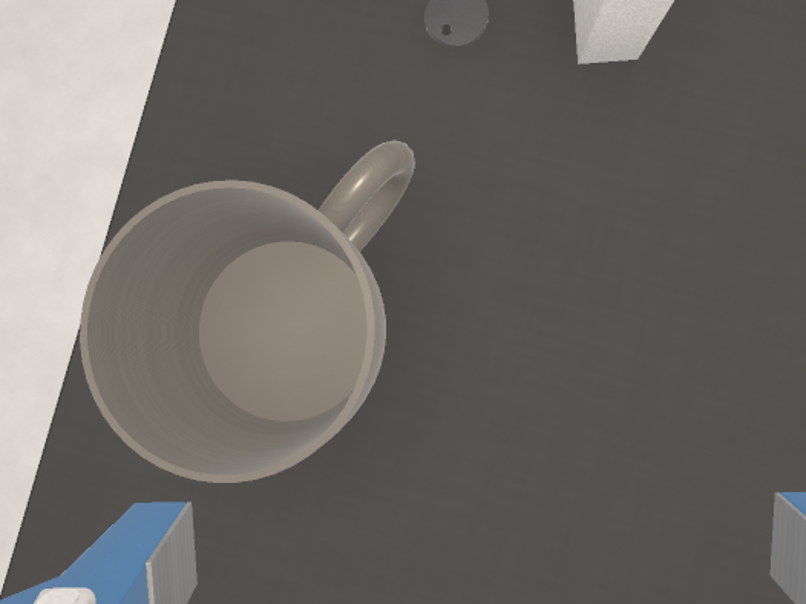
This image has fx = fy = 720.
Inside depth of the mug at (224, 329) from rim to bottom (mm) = 67 mm
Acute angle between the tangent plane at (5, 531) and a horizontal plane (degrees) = 0°
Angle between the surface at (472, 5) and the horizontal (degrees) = 0°
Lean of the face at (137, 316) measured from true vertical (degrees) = 3°
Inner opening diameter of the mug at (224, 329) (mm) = 78 mm
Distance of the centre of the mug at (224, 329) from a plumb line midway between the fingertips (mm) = 76 mm
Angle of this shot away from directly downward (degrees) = 6°
